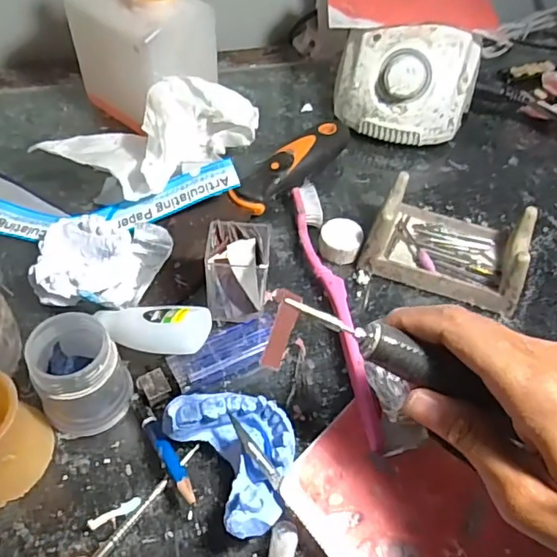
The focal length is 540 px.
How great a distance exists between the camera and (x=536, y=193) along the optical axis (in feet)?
1.350

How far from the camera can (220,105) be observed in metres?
0.382

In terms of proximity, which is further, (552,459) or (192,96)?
(192,96)

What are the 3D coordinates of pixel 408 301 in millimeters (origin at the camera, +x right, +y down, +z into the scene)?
(82, 15, 340)

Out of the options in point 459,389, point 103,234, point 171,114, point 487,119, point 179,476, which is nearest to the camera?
point 459,389

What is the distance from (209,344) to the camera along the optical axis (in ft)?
0.969

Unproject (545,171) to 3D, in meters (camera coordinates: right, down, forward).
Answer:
(0.213, -0.086, 0.431)

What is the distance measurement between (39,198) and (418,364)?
0.291m

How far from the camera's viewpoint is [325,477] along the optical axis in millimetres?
263

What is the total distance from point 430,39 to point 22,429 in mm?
374

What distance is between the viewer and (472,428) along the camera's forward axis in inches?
8.36

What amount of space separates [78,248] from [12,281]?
0.144 feet

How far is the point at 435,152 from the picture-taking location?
439 millimetres

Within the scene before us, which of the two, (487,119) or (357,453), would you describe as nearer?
(357,453)

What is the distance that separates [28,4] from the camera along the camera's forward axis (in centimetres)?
47.3

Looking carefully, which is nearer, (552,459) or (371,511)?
(552,459)

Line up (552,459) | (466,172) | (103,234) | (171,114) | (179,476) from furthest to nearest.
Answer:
(466,172) → (171,114) → (103,234) → (179,476) → (552,459)

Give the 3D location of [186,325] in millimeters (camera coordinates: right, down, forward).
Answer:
(-49, 25, 286)

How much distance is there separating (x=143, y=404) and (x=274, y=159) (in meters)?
0.195

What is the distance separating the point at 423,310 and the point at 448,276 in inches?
4.93

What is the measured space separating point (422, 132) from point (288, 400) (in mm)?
245

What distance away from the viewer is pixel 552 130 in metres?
0.470

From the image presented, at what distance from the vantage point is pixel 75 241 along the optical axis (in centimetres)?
33.6
